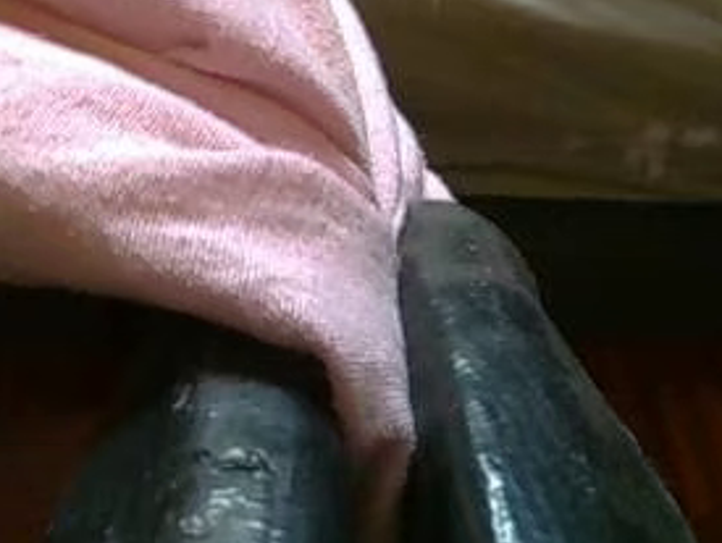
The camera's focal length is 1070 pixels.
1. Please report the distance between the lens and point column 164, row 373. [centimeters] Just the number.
6.0
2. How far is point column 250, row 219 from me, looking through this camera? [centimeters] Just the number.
6.6
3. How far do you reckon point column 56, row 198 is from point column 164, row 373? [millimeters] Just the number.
12
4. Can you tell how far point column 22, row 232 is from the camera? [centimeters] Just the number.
6.0
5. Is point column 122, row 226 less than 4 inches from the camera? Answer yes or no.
Yes
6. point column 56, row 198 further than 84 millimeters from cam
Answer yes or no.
No
